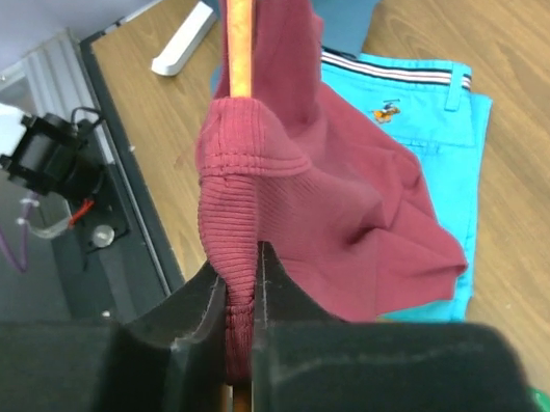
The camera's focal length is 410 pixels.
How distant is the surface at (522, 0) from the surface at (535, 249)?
Approximately 0.311 meters.
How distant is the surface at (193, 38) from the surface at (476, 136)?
Approximately 0.398 meters.
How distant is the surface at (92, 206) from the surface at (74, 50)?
Approximately 0.288 meters.
